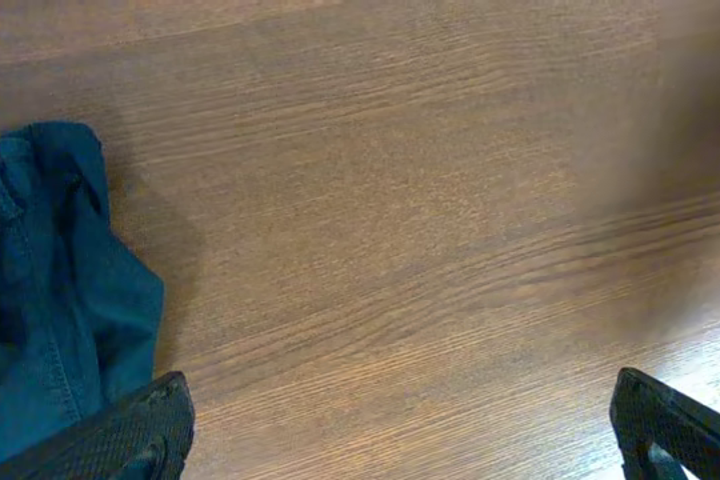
The lateral shift required before the jaws line up with the fabric @ (71, 295) is 19.9 centimetres to the left.
Measured from the camera, the fabric @ (71, 295) is 25.6 centimetres away.
